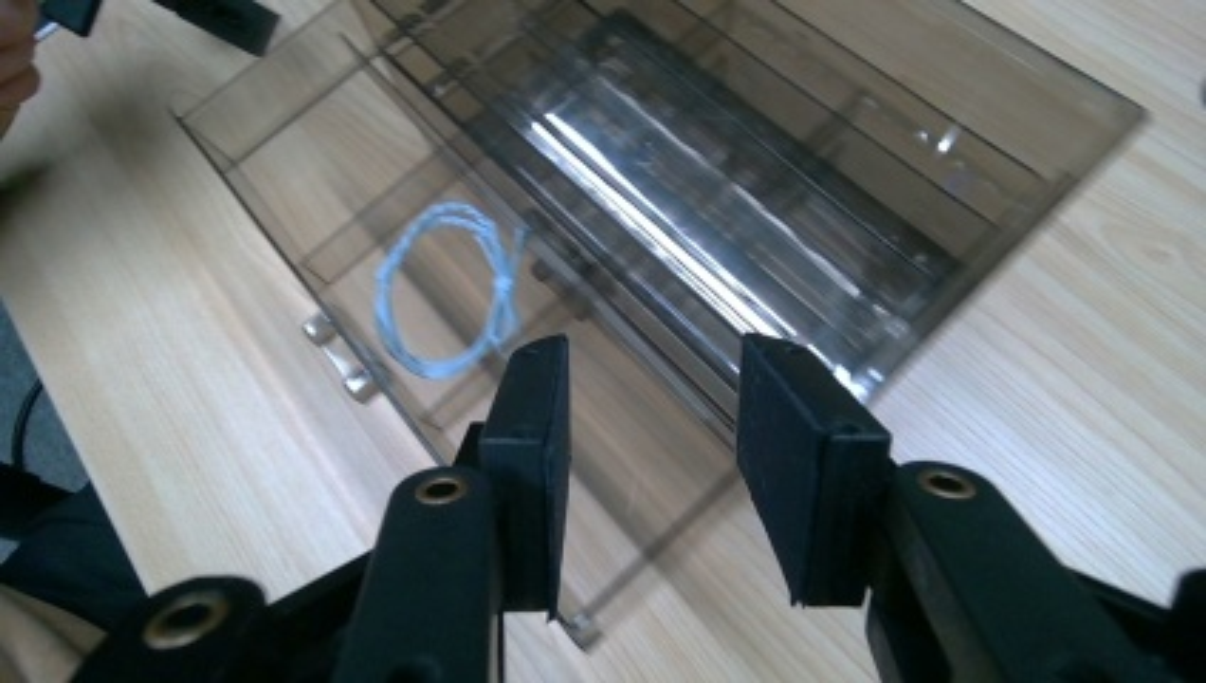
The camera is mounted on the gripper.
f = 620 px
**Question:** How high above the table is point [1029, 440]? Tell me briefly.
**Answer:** Its height is 0.0 inches.

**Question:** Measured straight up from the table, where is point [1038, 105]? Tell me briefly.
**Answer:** It's 3.3 inches up.

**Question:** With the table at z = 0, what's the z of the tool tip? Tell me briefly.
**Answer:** The drop is 5.9 inches.

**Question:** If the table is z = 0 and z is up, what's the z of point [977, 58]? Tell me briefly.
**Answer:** It's 3.2 inches up.

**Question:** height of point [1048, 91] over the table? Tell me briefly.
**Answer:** Its height is 3.6 inches.

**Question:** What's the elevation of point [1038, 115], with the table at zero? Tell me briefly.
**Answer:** Its height is 3.2 inches.

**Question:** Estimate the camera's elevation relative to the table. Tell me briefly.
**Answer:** The camera is at 10.1 inches.

